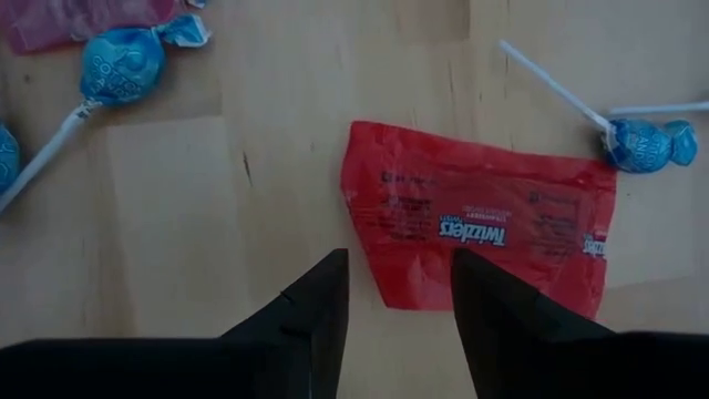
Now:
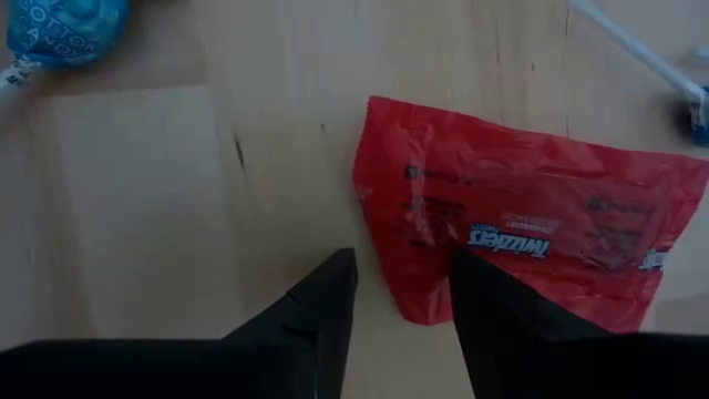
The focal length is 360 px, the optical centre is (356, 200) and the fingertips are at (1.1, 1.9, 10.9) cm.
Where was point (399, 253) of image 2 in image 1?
[381, 244]
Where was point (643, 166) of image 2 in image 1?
[563, 168]
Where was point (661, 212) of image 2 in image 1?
[587, 203]
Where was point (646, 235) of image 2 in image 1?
[579, 222]
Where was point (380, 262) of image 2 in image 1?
[365, 253]
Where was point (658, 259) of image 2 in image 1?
[599, 248]
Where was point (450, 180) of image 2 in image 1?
[418, 182]
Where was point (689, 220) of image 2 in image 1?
[613, 211]
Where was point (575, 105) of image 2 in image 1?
[516, 130]
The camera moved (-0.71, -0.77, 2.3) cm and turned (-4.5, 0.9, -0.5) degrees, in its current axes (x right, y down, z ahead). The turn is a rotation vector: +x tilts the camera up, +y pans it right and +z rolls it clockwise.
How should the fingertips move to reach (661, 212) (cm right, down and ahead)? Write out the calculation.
Same point in image 1: (587, 203)
Lens distortion: small
Corrected for the turn = (587, 203) rotated by (4.5, -0.9, 0.5) degrees = (580, 177)
Disparity in x = 580 - 661 = -81 px
Pixels from centre = 580 - 356 = 224 px
Depth = (focal length × move right - pixels from centre × move ahead) / disparity = (360 × (-0.71) - 224 × 2.3) / (-81) = (-255.6 - 515.2) / (-81) = -770.8 / (-81) = 9.5 cm
Right of the camera = (x - centre x) × depth / focal length = (661 - 356) × 9.5 / 360 = 8.0 cm
Down from the camera = (y - centre y) × depth / focal length = (212 - 200) × 9.5 / 360 = 0.3 cm
From the fingertips = (right, down, depth) - fingertips = (8.0, 0.3, 9.5) - (1.1, 1.9, 10.9) = (6.9, -1.6, -1.4) cm
Between the fingers? no
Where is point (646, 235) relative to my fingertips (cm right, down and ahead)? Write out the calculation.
Same point in image 1: (579, 222)
Lens distortion: small
Corrected for the turn = (579, 222) rotated by (4.5, -0.9, 0.5) degrees = (571, 196)
Disparity in x = 571 - 646 = -75 px
Pixels from centre = 571 - 356 = 215 px
Depth = (focal length × move right - pixels from centre × move ahead) / disparity = (360 × (-0.71) - 215 × 2.3) / (-75) = (-255.6 - 494.5) / (-75) = -750.1 / (-75) = 10.0 cm
Right of the camera = (x - centre x) × depth / focal length = (646 - 356) × 10.0 / 360 = 8.1 cm
Down from the camera = (y - centre y) × depth / focal length = (235 - 200) × 10.0 / 360 = 1.0 cm
From the fingertips = (right, down, depth) - fingertips = (8.1, 1.0, 10.0) - (1.1, 1.9, 10.9) = (7.0, -0.9, -0.9) cm
Between the fingers? no
